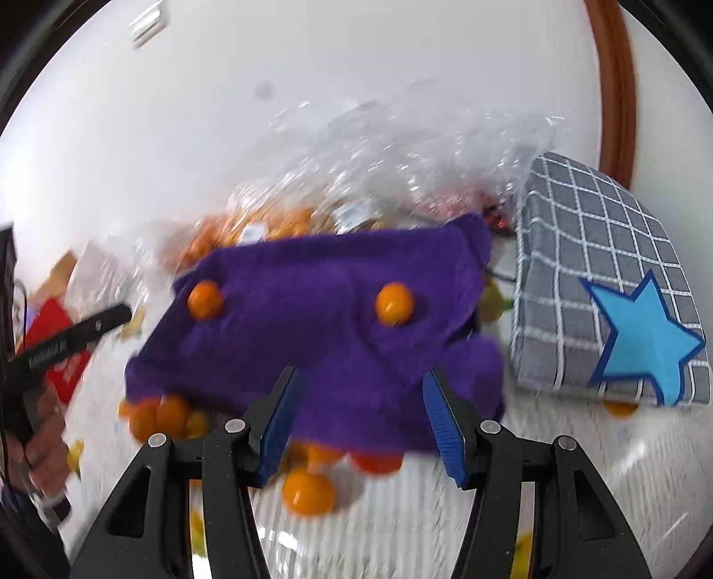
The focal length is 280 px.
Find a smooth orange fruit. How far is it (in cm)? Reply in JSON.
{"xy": [395, 304], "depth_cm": 22.2}
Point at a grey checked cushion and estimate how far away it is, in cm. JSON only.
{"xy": [580, 226], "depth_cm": 22.2}
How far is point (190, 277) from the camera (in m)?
0.311
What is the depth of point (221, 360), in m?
0.245
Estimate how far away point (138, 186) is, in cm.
42.7
